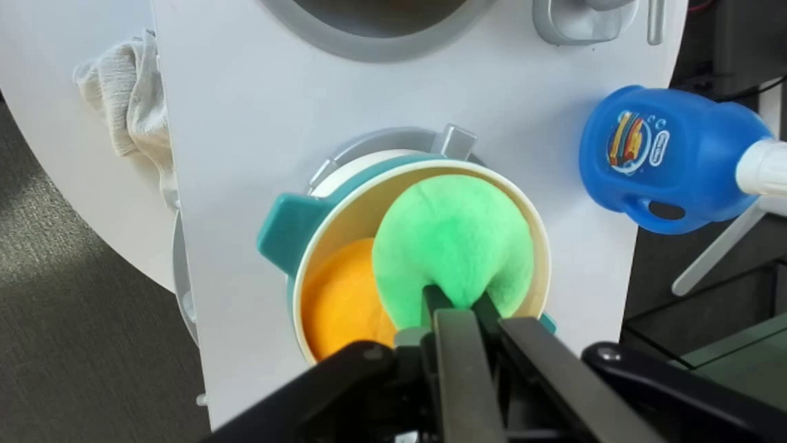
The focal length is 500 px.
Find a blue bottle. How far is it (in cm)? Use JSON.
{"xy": [678, 149], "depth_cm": 24.9}
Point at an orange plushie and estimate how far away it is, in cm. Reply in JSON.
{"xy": [346, 317], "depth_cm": 21.7}
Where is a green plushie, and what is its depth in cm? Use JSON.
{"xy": [453, 237], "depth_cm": 15.5}
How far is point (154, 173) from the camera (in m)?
0.67
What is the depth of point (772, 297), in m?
2.18
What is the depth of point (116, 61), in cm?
59.4
